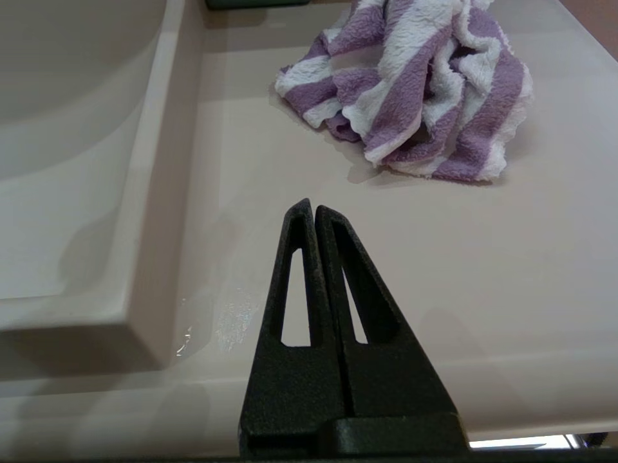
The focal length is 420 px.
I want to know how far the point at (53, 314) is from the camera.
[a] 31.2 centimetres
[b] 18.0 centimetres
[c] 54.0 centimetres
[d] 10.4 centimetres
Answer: [b]
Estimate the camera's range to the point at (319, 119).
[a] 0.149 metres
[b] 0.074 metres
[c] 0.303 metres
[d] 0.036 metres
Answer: [c]
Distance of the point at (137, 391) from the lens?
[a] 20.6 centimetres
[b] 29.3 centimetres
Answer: [a]
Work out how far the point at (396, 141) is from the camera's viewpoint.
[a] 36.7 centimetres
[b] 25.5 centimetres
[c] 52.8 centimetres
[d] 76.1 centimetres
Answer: [b]
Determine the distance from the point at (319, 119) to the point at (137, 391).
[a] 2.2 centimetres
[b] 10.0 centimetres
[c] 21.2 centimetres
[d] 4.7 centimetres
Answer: [c]
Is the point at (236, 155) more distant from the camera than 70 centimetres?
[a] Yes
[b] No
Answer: [b]
